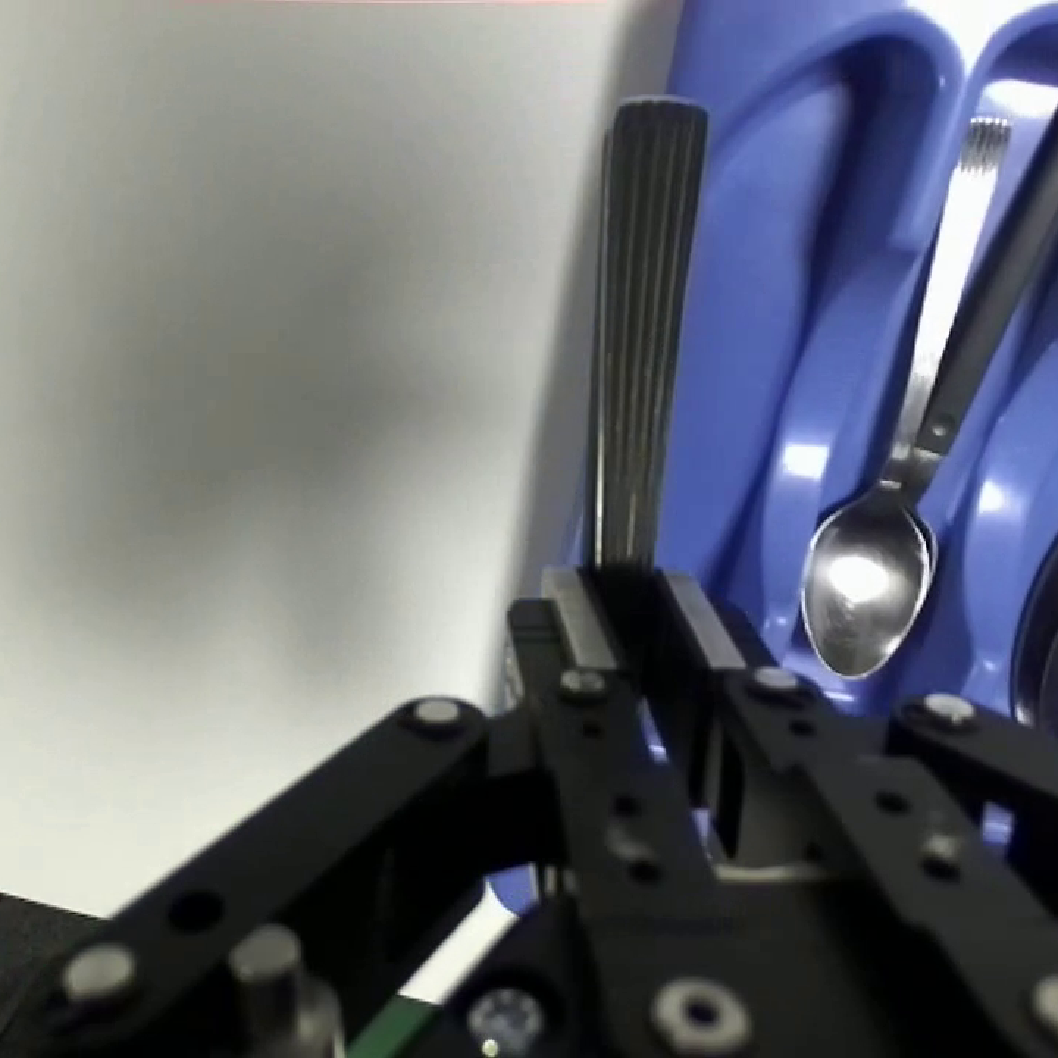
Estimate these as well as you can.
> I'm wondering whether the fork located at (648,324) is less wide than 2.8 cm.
Yes
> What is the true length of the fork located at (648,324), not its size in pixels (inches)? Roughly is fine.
3
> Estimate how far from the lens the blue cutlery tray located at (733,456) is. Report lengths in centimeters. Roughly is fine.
36
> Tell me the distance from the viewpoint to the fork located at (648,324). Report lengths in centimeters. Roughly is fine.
15
